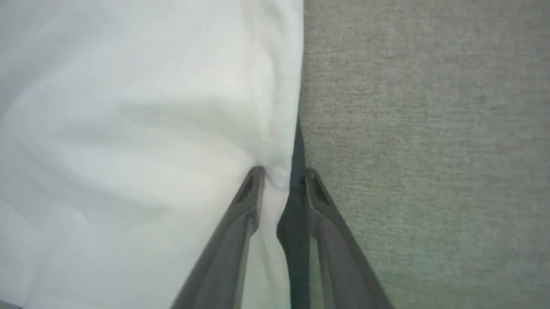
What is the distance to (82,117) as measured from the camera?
0.333ft

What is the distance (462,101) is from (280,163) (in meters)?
0.074

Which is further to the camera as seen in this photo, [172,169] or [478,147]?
[172,169]

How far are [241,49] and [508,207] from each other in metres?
0.121

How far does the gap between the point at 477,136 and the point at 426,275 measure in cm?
5.6

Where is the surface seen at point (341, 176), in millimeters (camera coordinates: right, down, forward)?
(27, 9, 86)

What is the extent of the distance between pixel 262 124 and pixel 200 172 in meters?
0.037

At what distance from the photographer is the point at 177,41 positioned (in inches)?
3.93

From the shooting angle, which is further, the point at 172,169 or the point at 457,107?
the point at 172,169

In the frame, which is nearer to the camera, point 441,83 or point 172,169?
point 441,83

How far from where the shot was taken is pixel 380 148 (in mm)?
83

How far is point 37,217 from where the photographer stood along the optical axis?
4.56 inches

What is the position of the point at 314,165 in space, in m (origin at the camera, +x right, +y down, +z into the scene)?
(0.017, 0.005, 0.089)

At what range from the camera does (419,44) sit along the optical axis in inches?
3.22

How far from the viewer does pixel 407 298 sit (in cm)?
7.8

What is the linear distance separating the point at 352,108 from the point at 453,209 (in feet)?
0.175

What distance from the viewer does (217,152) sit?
0.318ft

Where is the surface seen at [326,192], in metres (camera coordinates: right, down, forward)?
(0.020, 0.014, 0.079)

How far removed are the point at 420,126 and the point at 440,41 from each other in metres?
0.035

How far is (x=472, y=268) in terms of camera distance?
0.074 meters

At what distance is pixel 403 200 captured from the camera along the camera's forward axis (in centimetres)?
8.0
